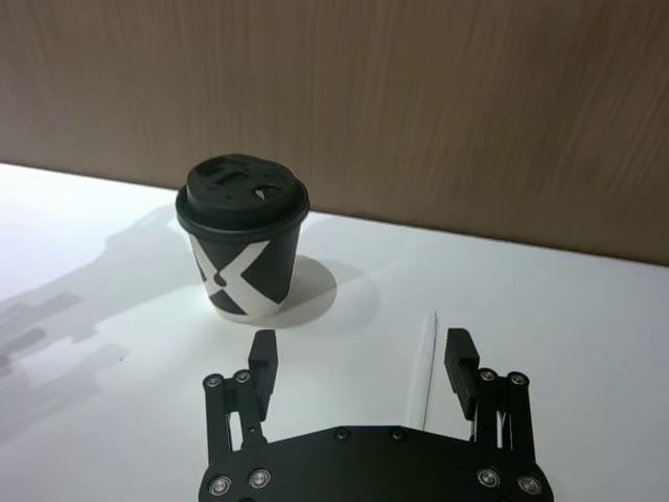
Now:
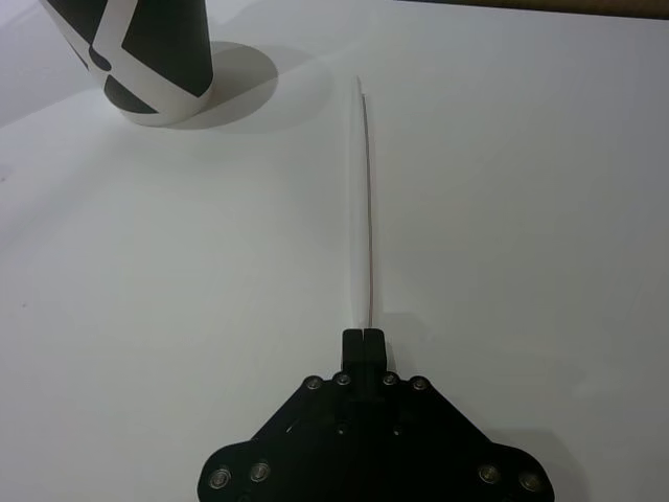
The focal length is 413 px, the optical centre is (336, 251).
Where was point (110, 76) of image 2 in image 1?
[222, 290]
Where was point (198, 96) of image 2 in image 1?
[278, 303]
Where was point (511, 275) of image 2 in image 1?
hidden
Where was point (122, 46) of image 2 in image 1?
[241, 274]
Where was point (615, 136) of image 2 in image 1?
[609, 359]
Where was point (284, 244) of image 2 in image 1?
hidden
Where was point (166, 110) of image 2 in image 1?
[253, 313]
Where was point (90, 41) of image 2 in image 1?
[219, 269]
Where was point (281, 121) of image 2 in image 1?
[341, 327]
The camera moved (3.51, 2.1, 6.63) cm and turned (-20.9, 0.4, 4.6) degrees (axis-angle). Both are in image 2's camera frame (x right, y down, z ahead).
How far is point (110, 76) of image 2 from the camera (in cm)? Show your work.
Same point in image 1: (222, 290)
Lens distortion: small
Corrected for the turn = (222, 290) rotated by (20.9, -0.4, -4.6) degrees = (213, 146)
Parallax in x = 213 - 110 = 103 px
Pixels from centre = 213 - 336 = -123 px
Depth = (focal length * move right - pixels from centre * move ahead) / parallax = (413 * 3.51 - (-123) * 6.63) / 103 = (1449.63 - (-815.49)) / 103 = 2265.12 / 103 = 22.0 cm
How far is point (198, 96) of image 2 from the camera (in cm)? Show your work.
Same point in image 1: (278, 303)
Lens distortion: small
Corrected for the turn = (278, 303) rotated by (20.9, -0.4, -4.6) degrees = (272, 155)
Parallax in x = 272 - 198 = 74 px
Pixels from centre = 272 - 336 = -64 px
Depth = (focal length * move right - pixels from centre * move ahead) / parallax = (413 * 3.51 - (-64) * 6.63) / 74 = (1449.63 - (-424.32)) / 74 = 1873.95 / 74 = 25.3 cm
